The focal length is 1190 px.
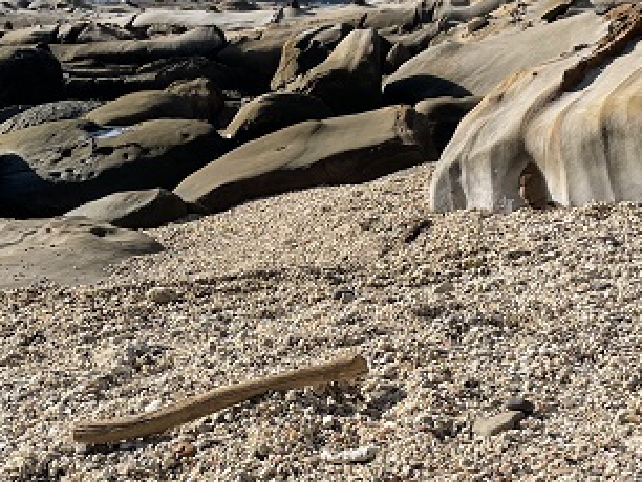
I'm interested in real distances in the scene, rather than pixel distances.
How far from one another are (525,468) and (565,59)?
5649 millimetres

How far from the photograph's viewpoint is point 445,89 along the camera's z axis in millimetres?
15820

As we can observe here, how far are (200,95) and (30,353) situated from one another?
11.1 meters

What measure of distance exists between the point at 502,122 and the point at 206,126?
557 centimetres

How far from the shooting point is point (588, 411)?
16.5 feet

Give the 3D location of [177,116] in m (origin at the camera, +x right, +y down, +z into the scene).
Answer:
(-2.05, -1.77, 16.91)

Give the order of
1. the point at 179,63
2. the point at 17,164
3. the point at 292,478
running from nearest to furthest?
the point at 292,478 < the point at 17,164 < the point at 179,63

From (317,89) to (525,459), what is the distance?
11383 mm

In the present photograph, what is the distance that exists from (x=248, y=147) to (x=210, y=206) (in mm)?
1278

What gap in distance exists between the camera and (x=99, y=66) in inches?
1117

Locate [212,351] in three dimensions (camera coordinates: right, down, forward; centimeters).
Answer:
(-58, 59, 638)

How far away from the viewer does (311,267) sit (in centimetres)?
814

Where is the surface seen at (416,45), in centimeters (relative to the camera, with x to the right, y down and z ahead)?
(164, -340, 2091)

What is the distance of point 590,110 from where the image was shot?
8.25 meters

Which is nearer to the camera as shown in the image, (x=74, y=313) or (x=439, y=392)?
(x=439, y=392)

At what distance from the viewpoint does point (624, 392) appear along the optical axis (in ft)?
16.9

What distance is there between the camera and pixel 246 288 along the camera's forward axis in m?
7.76

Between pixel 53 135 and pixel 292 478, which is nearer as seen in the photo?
pixel 292 478

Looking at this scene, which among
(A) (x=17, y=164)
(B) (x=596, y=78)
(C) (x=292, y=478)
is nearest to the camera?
(C) (x=292, y=478)

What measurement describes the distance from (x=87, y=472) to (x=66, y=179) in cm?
838

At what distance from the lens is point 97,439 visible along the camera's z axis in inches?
209

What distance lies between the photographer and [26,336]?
719 centimetres

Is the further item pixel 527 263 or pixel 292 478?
pixel 527 263
